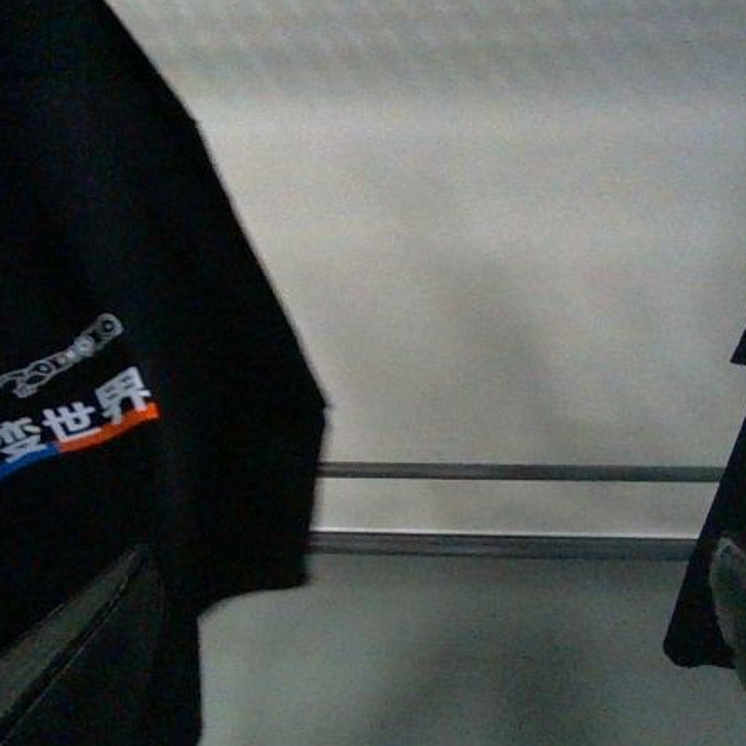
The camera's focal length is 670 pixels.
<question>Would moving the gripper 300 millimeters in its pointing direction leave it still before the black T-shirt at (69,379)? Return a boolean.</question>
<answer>false</answer>
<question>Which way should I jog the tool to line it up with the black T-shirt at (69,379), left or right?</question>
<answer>left</answer>
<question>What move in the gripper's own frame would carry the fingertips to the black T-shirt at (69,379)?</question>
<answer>left: 175 millimeters, then down: 107 millimeters, then forward: 258 millimeters</answer>
